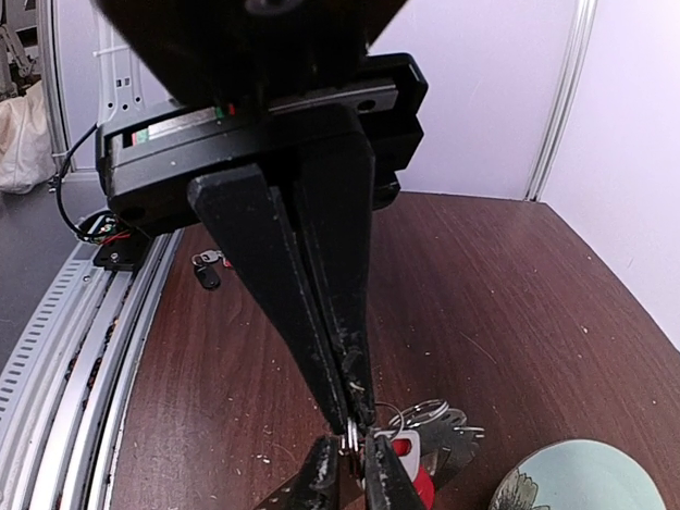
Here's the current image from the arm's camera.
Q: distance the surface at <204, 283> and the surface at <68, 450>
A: 0.238 m
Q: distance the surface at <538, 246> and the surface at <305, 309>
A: 0.583 m
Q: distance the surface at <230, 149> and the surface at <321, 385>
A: 0.065 m
